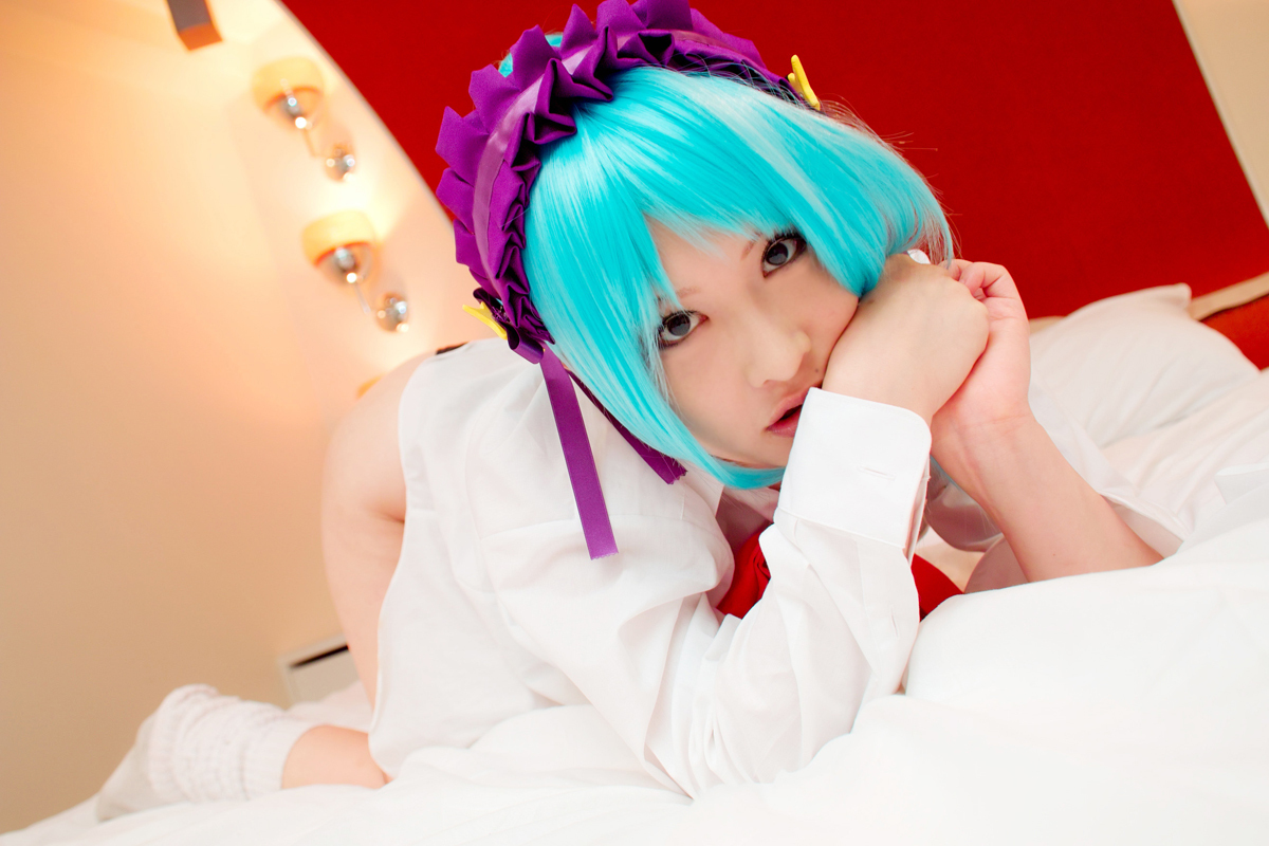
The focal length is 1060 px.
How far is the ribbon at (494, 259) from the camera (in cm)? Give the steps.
Opposite edges: (774, 72), (594, 557)
Physical size ≈ 28.8 cm
Apparent size = sqrt((774 - 594)^2 + (557 - 72)^2) = 517 px
Distance = focal length * physical size / apparent size = 1060 * 28.8 / 517 = 59.0 cm
